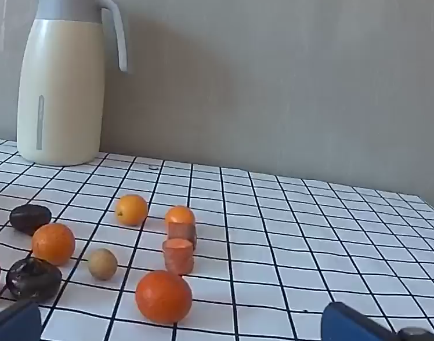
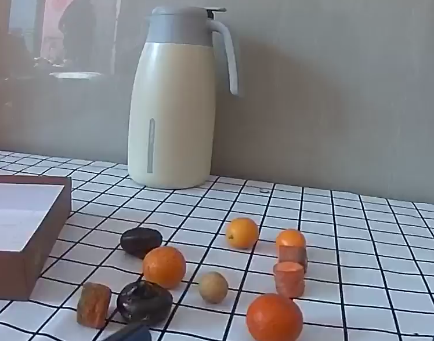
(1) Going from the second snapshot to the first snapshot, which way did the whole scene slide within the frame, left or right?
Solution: left
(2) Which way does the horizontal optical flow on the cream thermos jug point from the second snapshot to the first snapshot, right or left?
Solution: left
